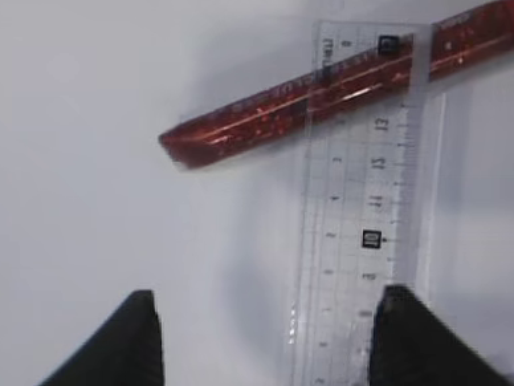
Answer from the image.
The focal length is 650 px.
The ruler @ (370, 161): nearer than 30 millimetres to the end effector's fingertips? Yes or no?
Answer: no
